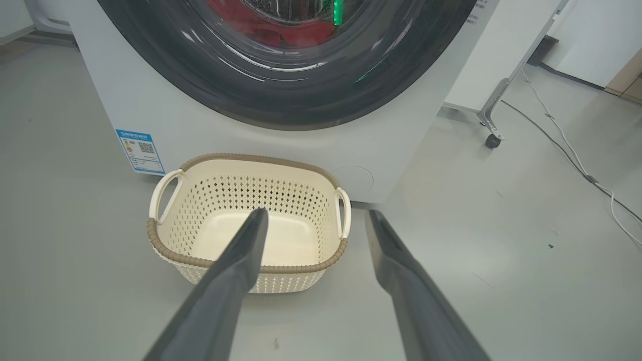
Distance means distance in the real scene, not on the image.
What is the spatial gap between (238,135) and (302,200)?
0.153 metres

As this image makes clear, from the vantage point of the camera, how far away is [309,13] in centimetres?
30.8

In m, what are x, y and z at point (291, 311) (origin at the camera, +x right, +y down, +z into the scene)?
(-0.050, 0.192, 0.392)

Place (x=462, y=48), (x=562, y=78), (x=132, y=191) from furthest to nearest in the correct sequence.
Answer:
(x=562, y=78)
(x=132, y=191)
(x=462, y=48)

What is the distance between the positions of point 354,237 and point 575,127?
66.37 inches

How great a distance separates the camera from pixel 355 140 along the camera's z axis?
16.13 inches

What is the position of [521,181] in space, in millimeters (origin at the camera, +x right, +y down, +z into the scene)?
(688, -38, 831)

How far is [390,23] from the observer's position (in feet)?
0.940

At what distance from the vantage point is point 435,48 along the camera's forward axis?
0.281 metres

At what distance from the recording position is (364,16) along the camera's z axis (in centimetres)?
29.5

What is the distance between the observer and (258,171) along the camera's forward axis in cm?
40.7

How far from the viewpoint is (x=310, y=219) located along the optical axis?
44.0 centimetres

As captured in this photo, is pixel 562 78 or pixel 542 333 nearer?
pixel 542 333

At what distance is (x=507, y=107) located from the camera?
130.2 cm

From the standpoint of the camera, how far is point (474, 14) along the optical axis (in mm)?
279

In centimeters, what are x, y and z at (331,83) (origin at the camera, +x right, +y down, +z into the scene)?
(1.2, -13.9, 31.1)

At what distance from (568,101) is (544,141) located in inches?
39.26

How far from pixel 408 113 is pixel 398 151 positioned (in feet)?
0.247

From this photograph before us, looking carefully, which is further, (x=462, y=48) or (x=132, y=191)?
(x=132, y=191)

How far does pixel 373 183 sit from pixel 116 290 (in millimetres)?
451

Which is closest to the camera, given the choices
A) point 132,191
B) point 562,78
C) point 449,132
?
point 132,191

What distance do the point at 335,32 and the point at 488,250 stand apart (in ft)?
1.887

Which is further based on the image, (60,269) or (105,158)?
(105,158)
